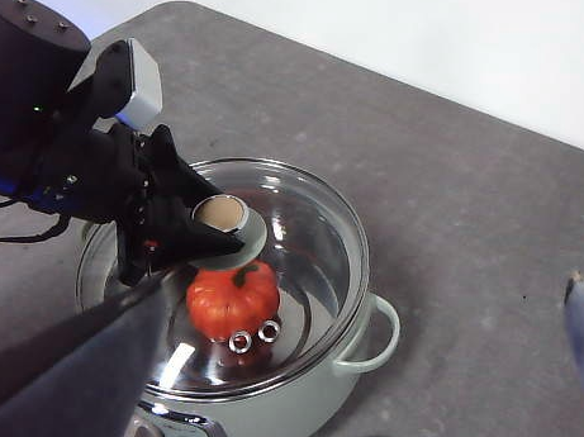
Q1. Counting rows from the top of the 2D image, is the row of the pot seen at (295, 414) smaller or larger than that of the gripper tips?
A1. The row number is larger for the pot seen at (295, 414).

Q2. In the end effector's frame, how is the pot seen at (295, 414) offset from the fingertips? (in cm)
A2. The hand-frame displacement from the fingertips to the pot seen at (295, 414) is 5.5 cm left, 25.9 cm down and 23.6 cm forward.

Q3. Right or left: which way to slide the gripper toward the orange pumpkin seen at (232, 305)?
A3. It's left for the orange pumpkin seen at (232, 305).

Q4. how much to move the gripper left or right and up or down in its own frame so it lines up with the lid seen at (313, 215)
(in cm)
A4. Aligning the claw with the lid seen at (313, 215) in the gripper frame takes 5.1 cm left and 15.5 cm down.

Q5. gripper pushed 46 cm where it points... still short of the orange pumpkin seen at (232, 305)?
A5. no

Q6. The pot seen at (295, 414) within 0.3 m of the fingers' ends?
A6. no

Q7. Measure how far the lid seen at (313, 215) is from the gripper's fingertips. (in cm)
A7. That's about 41.5 cm.

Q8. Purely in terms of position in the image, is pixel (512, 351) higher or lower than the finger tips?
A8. Pixel (512, 351) is lower in the image.

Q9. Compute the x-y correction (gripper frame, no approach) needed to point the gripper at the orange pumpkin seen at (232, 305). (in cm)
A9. It's 11.4 cm left and 20.2 cm down in the gripper's frame.

